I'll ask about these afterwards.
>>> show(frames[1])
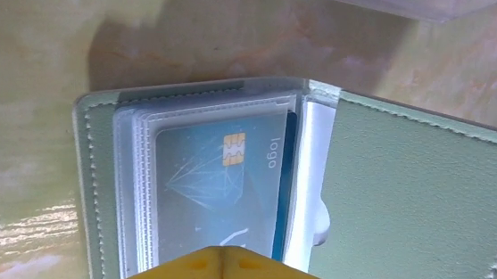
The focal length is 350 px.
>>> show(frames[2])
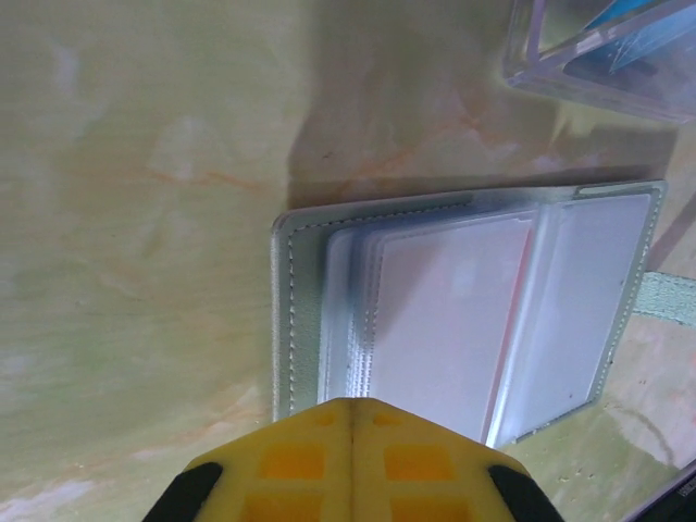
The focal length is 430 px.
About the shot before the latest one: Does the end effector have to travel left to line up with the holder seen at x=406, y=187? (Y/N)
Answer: N.
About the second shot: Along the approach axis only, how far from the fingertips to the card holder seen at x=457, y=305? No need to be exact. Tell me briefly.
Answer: Around 27 millimetres forward.
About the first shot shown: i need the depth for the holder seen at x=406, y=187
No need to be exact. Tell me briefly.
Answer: 97 millimetres or so.
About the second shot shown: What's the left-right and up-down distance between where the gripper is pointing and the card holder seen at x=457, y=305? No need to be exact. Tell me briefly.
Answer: Shift 28 millimetres right and 6 millimetres up.
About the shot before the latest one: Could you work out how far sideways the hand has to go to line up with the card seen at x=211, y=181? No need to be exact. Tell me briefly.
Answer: Should be 4 millimetres left.
